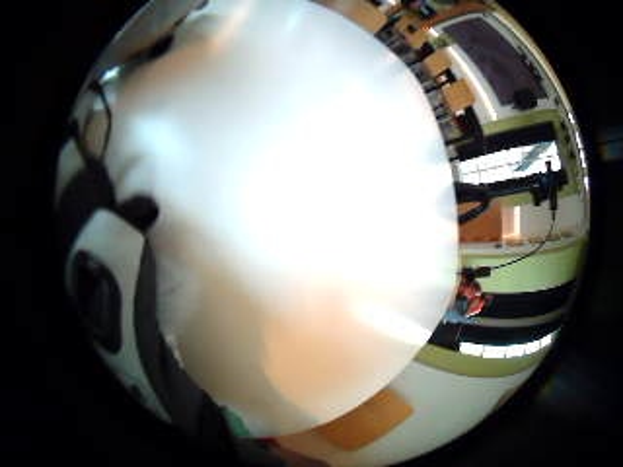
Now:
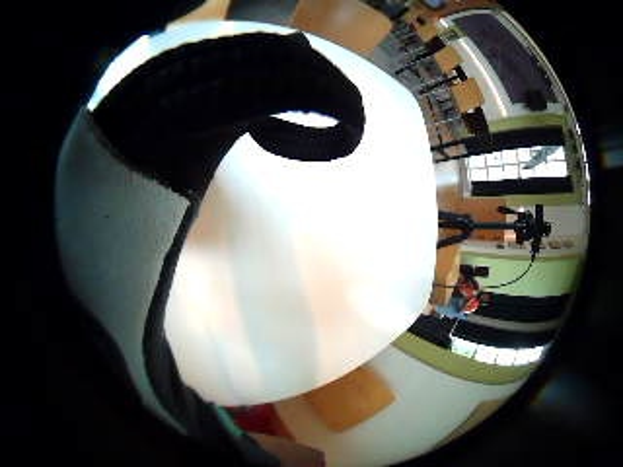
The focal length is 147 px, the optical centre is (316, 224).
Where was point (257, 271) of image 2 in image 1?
[250, 103]
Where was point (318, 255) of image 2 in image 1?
[358, 127]
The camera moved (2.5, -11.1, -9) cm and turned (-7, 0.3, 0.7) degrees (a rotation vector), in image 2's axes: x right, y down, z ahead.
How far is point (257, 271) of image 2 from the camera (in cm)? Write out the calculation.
Same point in image 1: (250, 103)
Lens distortion: too large to triangulate
Depth by eye: about 13.6 cm
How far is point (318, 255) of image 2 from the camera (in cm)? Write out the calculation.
Same point in image 1: (358, 127)
Lens distortion: too large to triangulate
Depth by eye: about 16.6 cm
